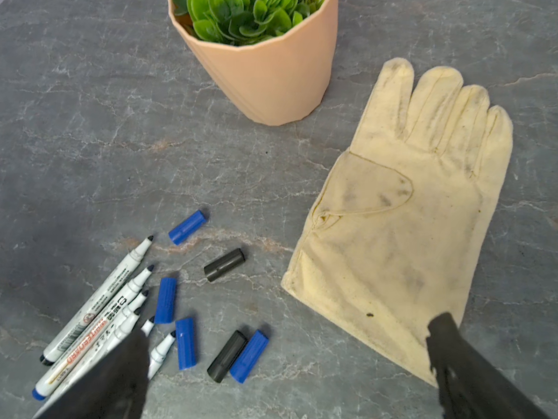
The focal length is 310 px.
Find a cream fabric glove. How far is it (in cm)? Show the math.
Position in the image: (396, 223)
Edges: (356, 337), (461, 78)
Size in pixels = √((461 − 356)² + (337 − 78)²) = 279 px
True size ≈ 23.5 cm
Distance = focal length × true size ÷ size in pixels = 310 × 23.5 ÷ 279 = 26.1 cm
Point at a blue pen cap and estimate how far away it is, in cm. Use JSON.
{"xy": [241, 368], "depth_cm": 23.6}
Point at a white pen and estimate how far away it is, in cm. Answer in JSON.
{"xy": [91, 307], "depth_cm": 27.7}
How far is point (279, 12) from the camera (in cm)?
23.7
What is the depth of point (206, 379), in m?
0.248
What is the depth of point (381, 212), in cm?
26.9
